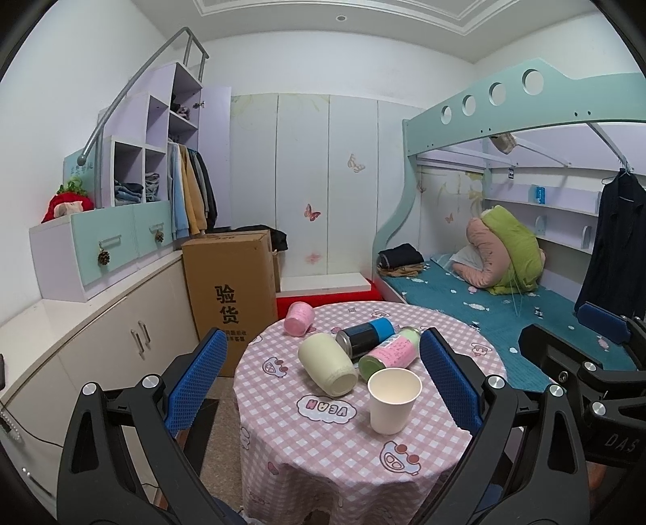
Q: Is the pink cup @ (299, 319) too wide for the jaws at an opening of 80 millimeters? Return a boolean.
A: false
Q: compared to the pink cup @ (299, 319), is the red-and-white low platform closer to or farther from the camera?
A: farther
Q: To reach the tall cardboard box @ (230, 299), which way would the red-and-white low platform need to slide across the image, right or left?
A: left
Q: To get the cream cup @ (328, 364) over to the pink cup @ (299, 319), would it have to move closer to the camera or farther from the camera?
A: farther
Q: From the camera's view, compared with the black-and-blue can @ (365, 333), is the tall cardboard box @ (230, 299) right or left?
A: left
